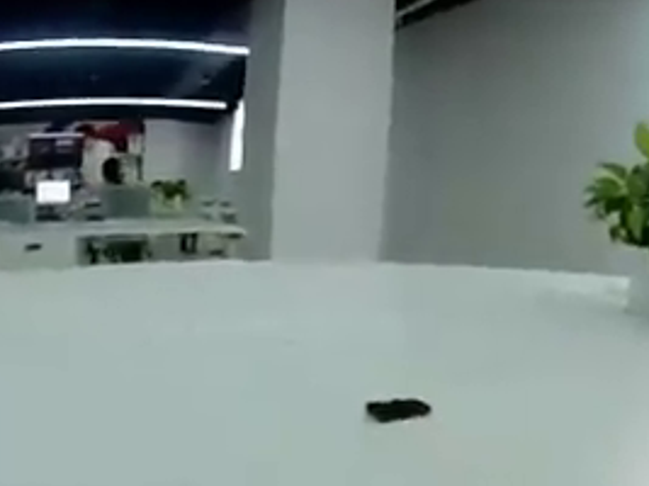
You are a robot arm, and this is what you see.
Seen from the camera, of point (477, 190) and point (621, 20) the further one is point (477, 190).
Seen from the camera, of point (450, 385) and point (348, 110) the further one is point (348, 110).
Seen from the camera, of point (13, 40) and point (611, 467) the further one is point (13, 40).
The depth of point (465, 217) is 3.2 m.
